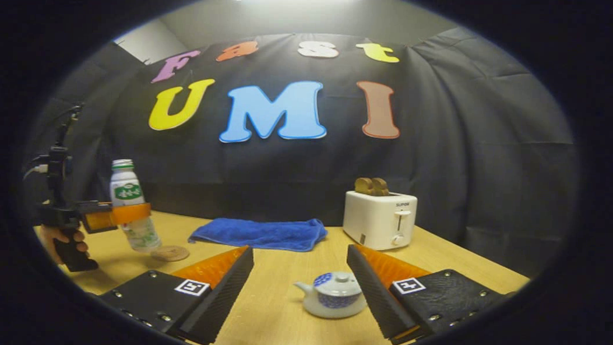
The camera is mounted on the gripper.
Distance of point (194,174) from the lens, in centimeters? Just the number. 61.6
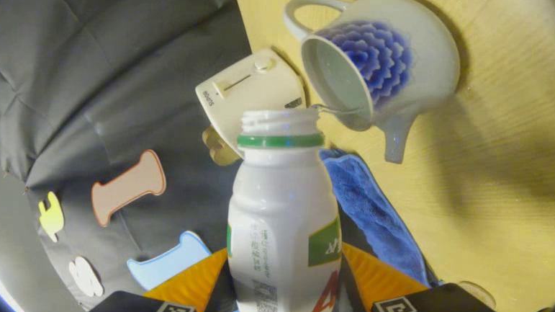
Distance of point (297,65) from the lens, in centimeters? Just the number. 33.0
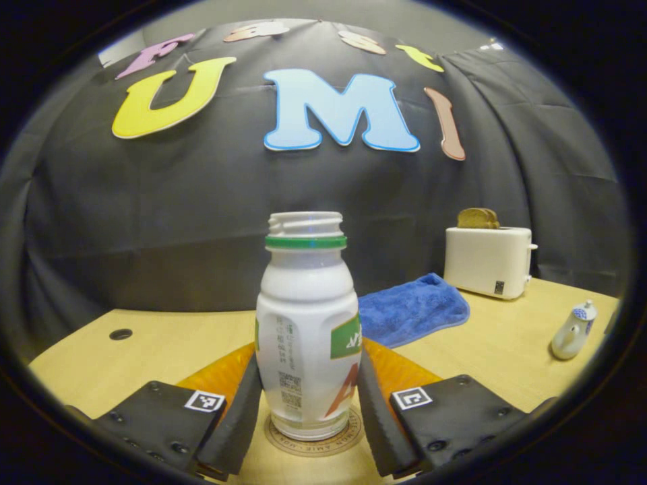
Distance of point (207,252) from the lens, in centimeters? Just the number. 37.8
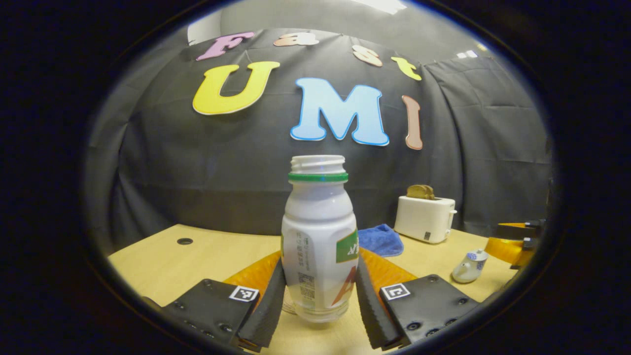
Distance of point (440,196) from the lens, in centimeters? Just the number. 68.1
